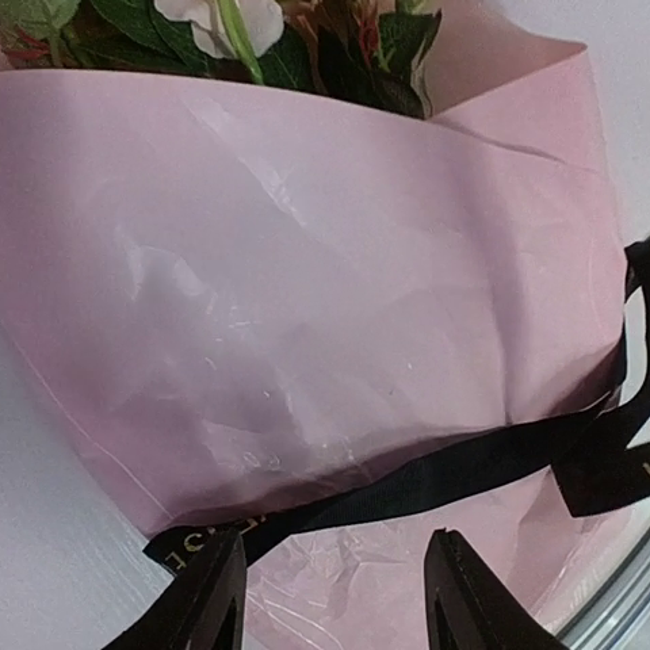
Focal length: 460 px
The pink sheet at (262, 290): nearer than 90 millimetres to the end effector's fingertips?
Yes.

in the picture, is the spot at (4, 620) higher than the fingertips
No.

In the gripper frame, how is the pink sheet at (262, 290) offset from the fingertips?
22 millimetres left, 40 millimetres up and 53 millimetres forward.

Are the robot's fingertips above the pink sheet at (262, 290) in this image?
No.

